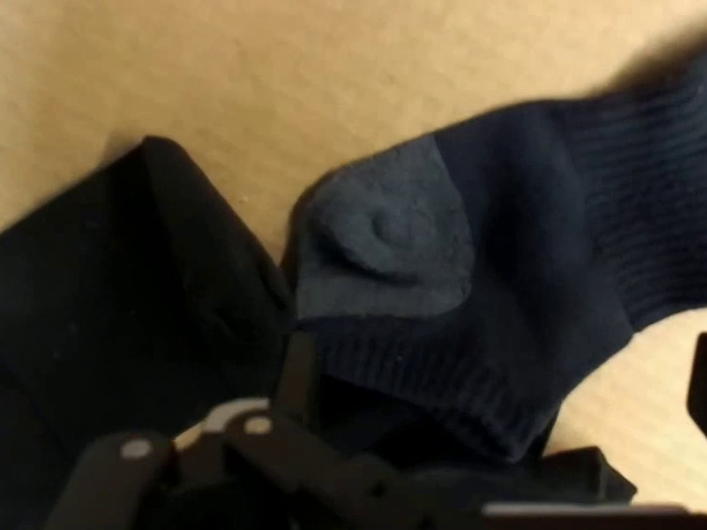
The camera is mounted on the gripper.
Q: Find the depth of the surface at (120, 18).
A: 0.201m
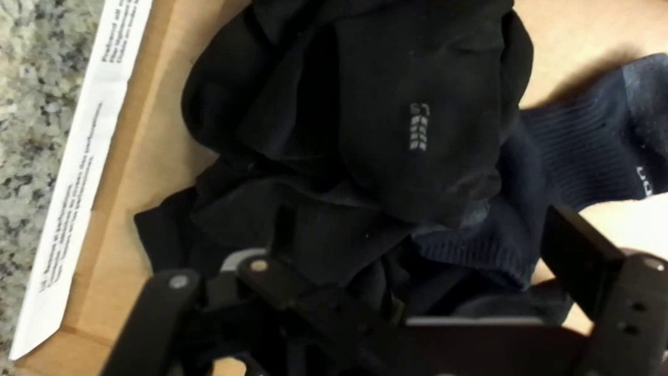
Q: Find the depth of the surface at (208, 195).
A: 0.248m
